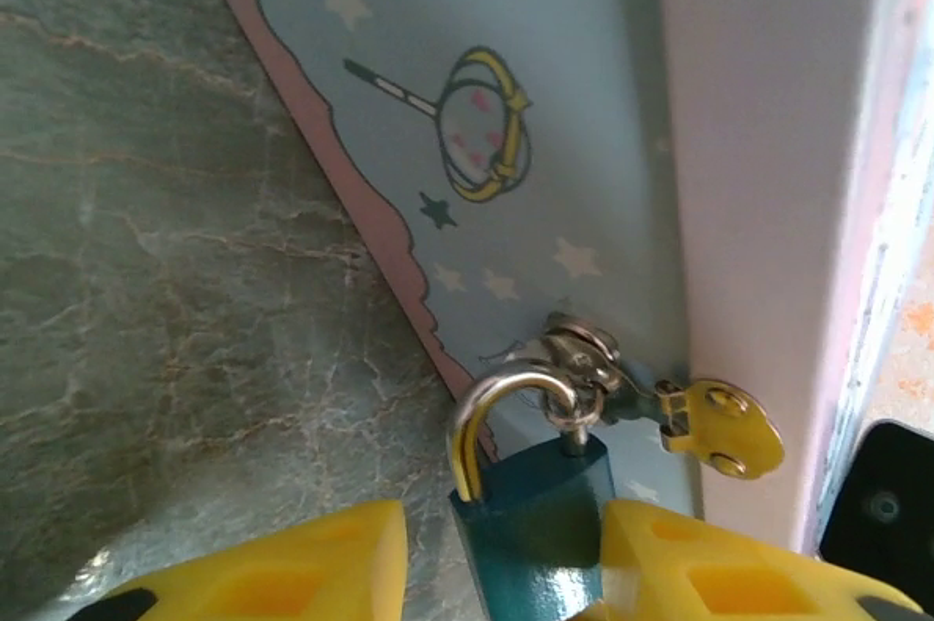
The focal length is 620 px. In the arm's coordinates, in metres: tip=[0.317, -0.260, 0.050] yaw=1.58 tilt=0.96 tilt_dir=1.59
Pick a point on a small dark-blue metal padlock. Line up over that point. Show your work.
Small dark-blue metal padlock: pixel (528, 510)
Spot straight below the gripper: (502, 529)
Offset right in the image ≈ 0.001 m
Offset up in the image ≈ 0.005 m
Image right, in the arm's axes = (cos(yaw), sin(yaw)) = (cos(1.58), sin(1.58)) = (-0.009, 1.000)
Image up, in the arm's axes = (-sin(yaw), cos(yaw)) = (-1.000, -0.009)
Move = offset right · image right + offset up · image up = 0.001 · (-0.009, 1.000) + 0.005 · (-1.000, -0.009) = (-0.005, 0.001) m
Goal = tip + move = (0.317, -0.260) + (-0.005, 0.001) = (0.312, -0.259) m
Length of the move = √((-0.005)² + 0.001²) = 0.005 m
Lined up to begin with (within 0.02 m)? 0.005 < 0.02, so yes
